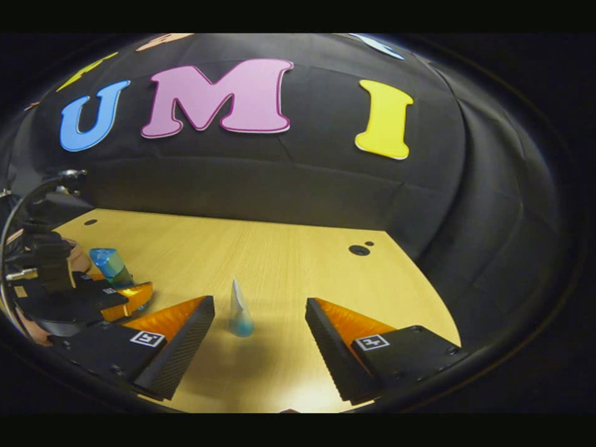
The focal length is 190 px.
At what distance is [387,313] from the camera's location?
0.265 metres

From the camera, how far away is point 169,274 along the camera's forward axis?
0.262 m

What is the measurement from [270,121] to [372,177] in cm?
32.0

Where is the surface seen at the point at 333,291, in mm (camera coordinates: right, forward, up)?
(67, 309, -133)

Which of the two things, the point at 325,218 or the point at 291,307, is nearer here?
the point at 291,307

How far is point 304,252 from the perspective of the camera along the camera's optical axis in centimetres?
41.5

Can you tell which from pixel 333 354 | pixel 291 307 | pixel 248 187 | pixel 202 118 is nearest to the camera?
pixel 333 354

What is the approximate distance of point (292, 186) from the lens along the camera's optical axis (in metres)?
0.507

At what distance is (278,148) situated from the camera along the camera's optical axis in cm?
43.6

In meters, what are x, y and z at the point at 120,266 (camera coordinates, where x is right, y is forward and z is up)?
(-0.249, 0.168, -0.066)

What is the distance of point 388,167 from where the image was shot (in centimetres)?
47.5

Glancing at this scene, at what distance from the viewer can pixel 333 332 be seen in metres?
0.090

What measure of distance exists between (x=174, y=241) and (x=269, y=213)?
28.4cm

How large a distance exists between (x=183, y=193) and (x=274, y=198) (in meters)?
0.275

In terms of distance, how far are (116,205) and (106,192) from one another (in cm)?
8.4

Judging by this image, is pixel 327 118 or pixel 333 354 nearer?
pixel 333 354

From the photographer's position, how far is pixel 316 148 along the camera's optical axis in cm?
44.3

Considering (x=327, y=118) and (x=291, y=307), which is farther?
(x=327, y=118)

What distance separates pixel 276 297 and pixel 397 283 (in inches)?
10.91

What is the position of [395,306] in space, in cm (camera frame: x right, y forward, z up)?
(19.9, 28.3, -16.8)

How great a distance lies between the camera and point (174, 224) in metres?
0.444

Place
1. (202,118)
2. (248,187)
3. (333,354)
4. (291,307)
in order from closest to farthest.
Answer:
(333,354), (291,307), (202,118), (248,187)

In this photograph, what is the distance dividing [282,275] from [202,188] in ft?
1.194
